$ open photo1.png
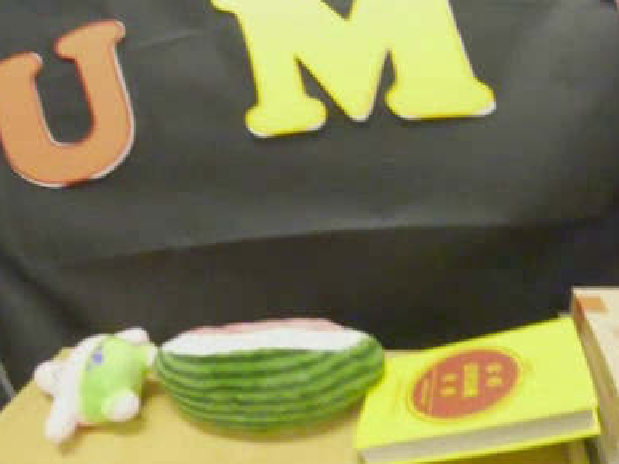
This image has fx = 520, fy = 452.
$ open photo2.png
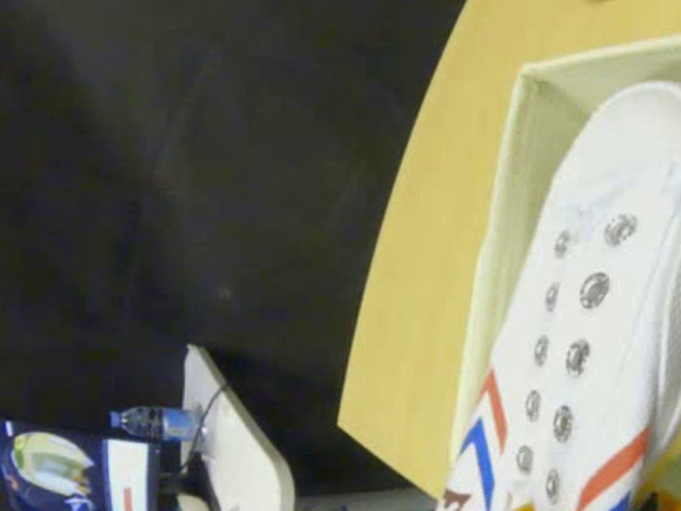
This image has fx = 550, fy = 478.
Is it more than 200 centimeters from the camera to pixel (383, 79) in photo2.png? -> No
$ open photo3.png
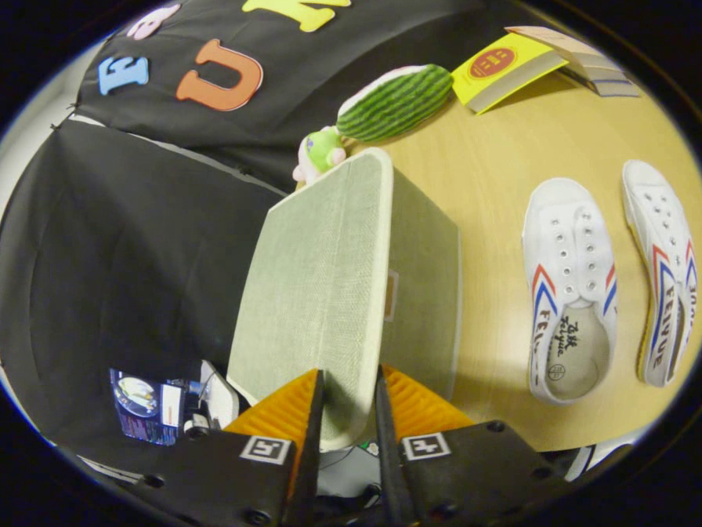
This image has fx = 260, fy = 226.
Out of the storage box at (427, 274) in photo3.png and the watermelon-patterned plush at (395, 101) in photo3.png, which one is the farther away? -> watermelon-patterned plush
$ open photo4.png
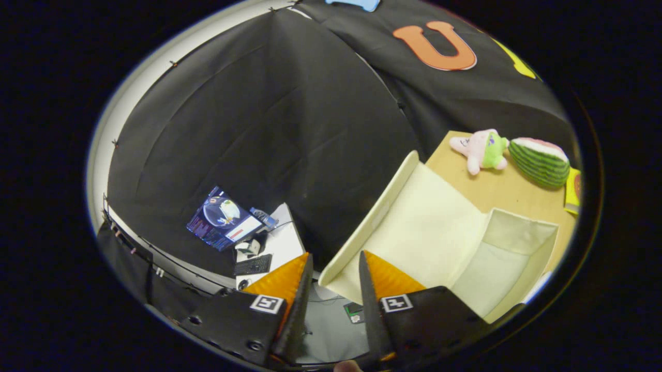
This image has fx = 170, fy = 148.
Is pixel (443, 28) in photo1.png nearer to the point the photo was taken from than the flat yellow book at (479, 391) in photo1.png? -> No
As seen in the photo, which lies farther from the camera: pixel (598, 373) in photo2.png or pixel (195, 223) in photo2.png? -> pixel (195, 223) in photo2.png
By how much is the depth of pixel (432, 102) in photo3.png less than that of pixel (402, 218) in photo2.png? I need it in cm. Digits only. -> 18.9
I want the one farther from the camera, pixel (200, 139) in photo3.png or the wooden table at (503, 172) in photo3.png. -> pixel (200, 139) in photo3.png
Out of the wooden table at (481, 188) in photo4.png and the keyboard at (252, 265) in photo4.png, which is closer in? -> wooden table
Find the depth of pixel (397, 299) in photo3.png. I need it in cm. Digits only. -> 16.6
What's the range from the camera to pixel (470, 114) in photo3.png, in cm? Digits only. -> 37.5
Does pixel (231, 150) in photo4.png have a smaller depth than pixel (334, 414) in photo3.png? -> No
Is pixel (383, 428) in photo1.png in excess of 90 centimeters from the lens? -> No
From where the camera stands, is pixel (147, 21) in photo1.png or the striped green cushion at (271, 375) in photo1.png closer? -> striped green cushion at (271, 375) in photo1.png
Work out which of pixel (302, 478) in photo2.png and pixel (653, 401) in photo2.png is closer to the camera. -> pixel (653, 401) in photo2.png
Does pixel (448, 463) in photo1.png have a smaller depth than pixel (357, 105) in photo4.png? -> Yes
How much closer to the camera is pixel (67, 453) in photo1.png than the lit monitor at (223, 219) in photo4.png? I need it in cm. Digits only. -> 12.5
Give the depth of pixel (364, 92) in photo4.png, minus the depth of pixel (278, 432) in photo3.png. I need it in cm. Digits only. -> 66.9
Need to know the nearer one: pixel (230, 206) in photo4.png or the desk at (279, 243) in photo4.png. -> pixel (230, 206) in photo4.png
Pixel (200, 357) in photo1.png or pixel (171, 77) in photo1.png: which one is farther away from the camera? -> pixel (171, 77) in photo1.png
